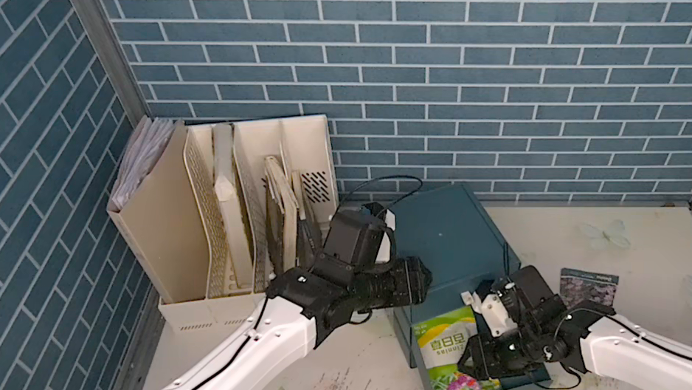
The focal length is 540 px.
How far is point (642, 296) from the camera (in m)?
1.07
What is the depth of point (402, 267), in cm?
73.3
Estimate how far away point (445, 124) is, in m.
1.11
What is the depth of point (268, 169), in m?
1.00
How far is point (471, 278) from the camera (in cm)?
83.1
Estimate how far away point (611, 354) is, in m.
0.59
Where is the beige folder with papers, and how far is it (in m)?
(156, 194), 0.847 m
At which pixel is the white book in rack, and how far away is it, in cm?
(226, 185), 88.9 cm
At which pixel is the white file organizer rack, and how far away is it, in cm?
(271, 188), 97.1 cm
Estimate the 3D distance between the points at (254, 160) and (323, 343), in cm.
56.8
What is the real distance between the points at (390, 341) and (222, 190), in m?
0.40
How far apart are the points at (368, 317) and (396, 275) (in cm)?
6.8
